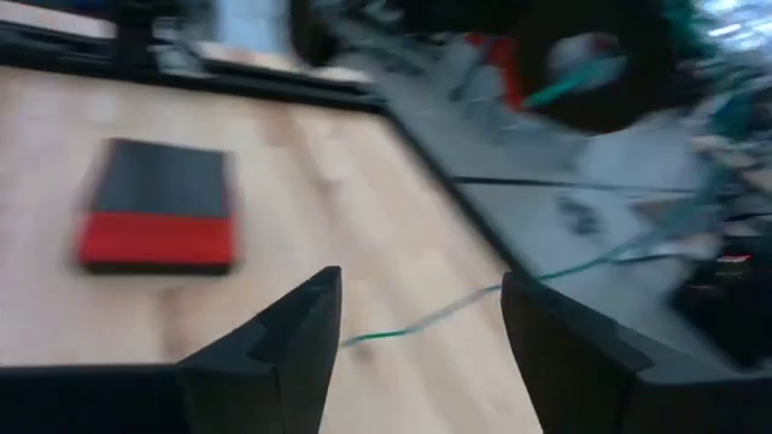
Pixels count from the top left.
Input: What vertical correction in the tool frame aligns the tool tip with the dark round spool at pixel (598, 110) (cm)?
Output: up by 4.1
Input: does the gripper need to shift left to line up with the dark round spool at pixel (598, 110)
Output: no
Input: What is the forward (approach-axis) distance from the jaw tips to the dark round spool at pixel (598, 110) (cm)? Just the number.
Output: 7.7
